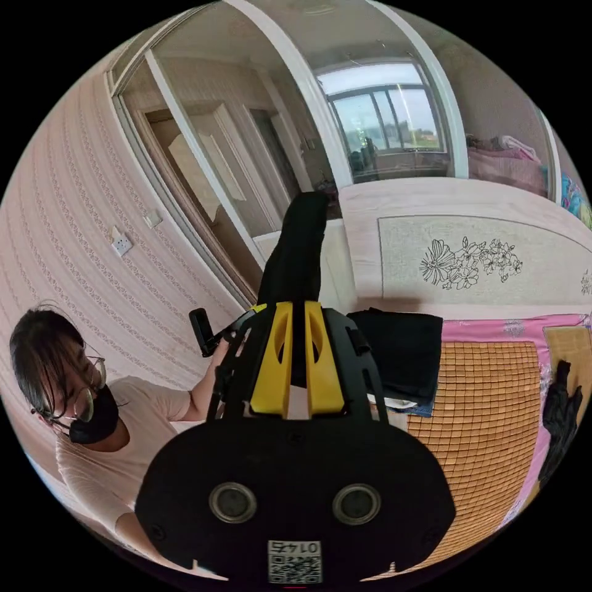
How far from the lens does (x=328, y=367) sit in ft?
0.239

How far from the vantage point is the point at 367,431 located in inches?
1.73

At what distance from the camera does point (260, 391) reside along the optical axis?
0.208 feet

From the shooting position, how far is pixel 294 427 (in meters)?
0.047

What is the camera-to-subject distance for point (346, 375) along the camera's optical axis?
0.068m

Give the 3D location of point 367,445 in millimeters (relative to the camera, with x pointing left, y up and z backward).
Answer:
(-22, -44, -40)

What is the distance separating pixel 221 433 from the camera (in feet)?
0.143

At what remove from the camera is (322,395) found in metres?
0.062

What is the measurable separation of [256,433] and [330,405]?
0.029m

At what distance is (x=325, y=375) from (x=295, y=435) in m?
0.029

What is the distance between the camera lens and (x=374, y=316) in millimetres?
508

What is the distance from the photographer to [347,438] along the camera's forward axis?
43mm

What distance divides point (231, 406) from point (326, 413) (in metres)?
0.036

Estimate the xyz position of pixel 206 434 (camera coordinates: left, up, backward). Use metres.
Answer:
(0.030, -0.043, -0.043)

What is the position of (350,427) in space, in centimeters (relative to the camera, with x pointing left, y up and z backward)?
(-1.7, -4.0, -4.6)

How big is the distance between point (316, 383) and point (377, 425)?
29 millimetres
